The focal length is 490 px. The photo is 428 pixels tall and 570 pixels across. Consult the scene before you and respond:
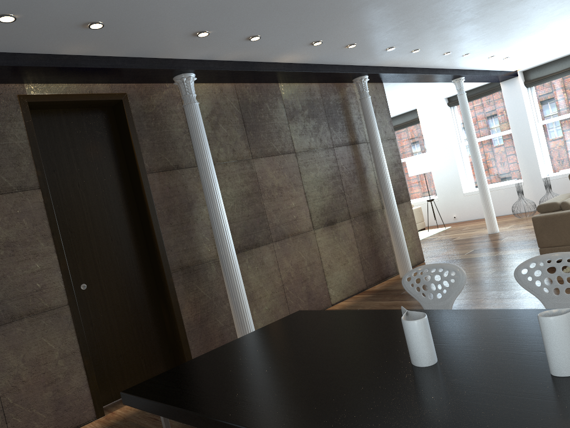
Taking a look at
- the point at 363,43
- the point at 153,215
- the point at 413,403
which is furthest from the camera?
the point at 363,43

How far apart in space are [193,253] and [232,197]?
2.68 feet

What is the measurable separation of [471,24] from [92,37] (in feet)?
14.5

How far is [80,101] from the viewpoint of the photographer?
4.50 m

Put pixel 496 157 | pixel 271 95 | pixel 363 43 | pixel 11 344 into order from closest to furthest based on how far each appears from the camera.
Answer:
pixel 11 344
pixel 363 43
pixel 271 95
pixel 496 157

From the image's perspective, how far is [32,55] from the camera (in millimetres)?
3841

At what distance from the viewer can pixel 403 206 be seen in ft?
25.1

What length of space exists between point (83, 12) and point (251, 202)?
2.77 metres

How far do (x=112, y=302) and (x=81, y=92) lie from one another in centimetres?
196

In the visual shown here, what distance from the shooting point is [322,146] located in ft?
21.7

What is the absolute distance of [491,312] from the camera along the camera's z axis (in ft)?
6.98

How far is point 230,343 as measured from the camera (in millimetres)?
2682

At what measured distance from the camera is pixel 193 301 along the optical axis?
4.96 m

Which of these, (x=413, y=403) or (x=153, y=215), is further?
(x=153, y=215)

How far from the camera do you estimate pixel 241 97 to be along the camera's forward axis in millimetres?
5784

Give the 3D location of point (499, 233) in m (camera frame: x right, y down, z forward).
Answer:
(3.84, 0.35, 8.85)

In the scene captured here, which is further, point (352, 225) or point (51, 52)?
point (352, 225)

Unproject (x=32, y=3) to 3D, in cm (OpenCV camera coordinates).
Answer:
(-159, -133, 311)

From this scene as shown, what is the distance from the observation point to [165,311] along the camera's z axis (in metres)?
4.93

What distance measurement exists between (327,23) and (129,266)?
303 cm

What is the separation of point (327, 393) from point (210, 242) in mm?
3651

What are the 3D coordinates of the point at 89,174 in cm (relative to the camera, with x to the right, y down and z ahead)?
(-185, -37, 468)

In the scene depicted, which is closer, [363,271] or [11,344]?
[11,344]
